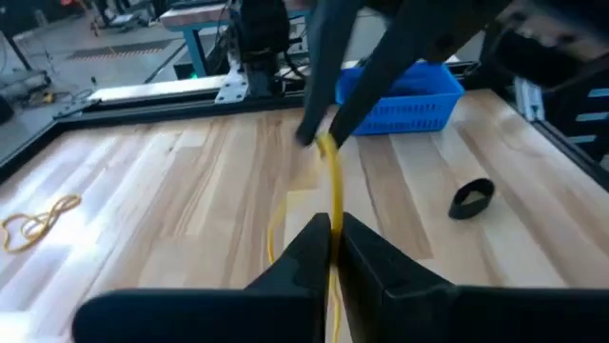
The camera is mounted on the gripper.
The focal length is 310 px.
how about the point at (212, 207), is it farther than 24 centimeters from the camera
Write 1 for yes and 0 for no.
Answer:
1
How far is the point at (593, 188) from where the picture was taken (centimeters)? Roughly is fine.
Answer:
30 centimeters.
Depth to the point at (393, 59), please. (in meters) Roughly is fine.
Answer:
0.10 meters.
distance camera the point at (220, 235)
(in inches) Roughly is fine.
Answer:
12 inches.
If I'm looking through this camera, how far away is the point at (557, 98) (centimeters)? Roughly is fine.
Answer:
47 centimeters.
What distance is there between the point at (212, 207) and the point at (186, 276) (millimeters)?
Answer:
87 millimeters.
